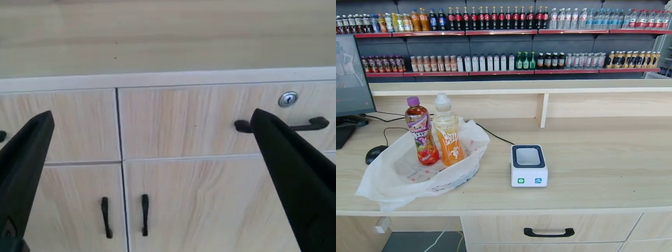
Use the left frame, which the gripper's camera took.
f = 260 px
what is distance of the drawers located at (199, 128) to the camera 387mm
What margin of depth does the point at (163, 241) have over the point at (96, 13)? 129mm
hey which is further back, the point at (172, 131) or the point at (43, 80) the point at (172, 131)
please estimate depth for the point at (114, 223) 533mm
